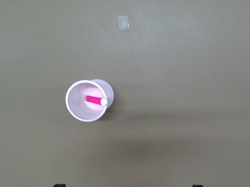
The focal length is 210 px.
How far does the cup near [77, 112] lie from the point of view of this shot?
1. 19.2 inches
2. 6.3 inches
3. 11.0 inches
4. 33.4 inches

1.

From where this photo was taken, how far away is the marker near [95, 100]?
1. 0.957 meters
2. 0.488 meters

2.

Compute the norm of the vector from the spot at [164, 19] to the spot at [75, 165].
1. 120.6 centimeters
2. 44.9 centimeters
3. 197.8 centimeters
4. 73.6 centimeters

2.

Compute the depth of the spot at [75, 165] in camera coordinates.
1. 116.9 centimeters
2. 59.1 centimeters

2.

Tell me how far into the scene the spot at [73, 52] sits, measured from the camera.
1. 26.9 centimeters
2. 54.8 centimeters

2.

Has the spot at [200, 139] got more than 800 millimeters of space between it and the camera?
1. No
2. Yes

1.

